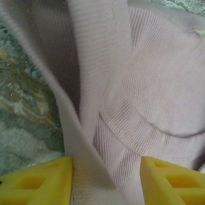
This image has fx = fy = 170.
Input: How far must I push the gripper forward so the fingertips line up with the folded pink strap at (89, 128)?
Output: The folded pink strap at (89, 128): 1.5 cm.
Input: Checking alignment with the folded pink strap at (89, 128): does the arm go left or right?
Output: Left.
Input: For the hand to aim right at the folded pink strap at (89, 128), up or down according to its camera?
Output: Up from the camera's view.
